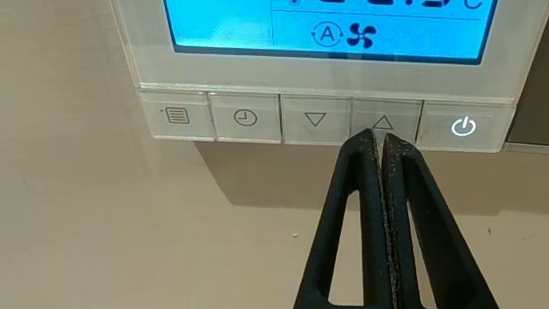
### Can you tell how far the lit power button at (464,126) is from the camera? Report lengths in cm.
Estimated at 11.7 cm.

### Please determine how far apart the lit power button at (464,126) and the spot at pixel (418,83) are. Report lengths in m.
~0.017 m

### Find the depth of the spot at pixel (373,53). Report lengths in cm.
The spot at pixel (373,53) sits about 10.9 cm away.

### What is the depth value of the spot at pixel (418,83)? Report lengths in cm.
Depth: 11.2 cm.

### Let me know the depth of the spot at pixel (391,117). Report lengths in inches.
Close to 4.7 in.

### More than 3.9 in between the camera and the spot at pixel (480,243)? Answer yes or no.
yes

